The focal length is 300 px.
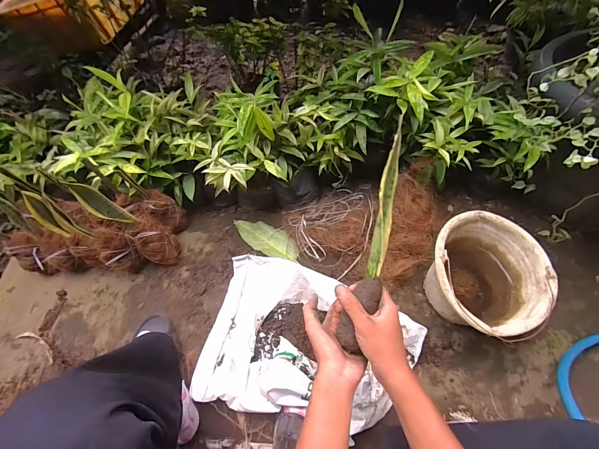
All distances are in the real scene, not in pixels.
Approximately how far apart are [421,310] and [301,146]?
0.508 metres

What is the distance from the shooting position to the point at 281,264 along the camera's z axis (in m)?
0.742

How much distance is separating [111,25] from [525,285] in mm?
1612

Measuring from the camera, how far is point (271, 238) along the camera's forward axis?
82.6 cm

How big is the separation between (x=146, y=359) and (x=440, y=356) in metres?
0.593

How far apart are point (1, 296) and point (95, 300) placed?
0.864 ft

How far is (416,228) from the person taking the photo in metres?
0.726

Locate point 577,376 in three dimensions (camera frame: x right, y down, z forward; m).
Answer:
(0.587, 0.322, 0.629)

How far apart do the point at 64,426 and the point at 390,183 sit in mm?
410

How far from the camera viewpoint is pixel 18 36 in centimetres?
110.7

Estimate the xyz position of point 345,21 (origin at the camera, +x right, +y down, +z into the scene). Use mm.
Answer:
(126, -561, 824)

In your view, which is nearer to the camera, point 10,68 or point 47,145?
point 47,145

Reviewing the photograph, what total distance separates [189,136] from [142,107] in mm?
147

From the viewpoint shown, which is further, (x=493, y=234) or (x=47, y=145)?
(x=47, y=145)

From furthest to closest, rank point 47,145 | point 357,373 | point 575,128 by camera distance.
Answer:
point 47,145 > point 575,128 > point 357,373

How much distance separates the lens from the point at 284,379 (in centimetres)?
56.2

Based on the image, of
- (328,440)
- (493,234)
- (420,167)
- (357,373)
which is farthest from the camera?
(420,167)

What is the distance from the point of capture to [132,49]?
3.888 feet

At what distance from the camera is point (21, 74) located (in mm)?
1206

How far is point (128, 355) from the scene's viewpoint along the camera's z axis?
31.8cm

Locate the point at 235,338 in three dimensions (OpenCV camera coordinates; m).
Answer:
(-0.145, 0.257, 0.670)

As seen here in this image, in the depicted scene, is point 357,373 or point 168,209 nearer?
point 357,373

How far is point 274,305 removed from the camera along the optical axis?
2.291ft
